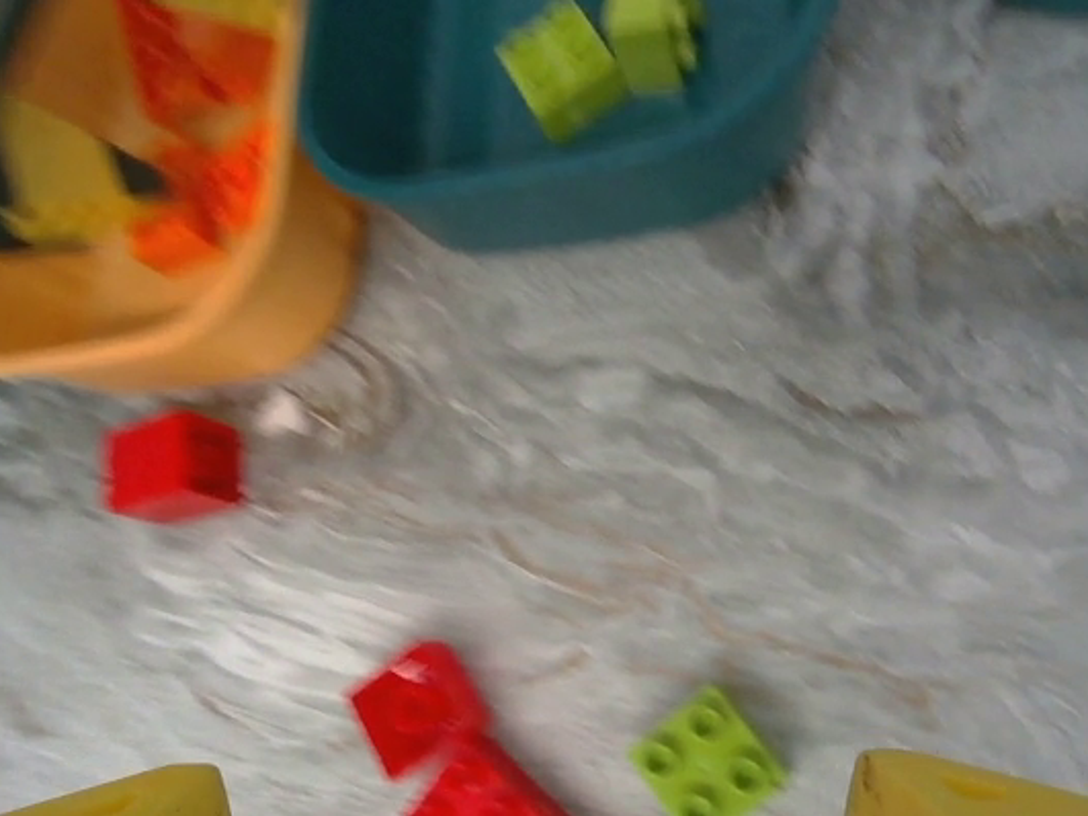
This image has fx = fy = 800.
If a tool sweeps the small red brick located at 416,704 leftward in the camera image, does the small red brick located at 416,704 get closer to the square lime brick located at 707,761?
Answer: no
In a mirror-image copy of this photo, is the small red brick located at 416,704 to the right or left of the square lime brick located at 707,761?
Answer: right
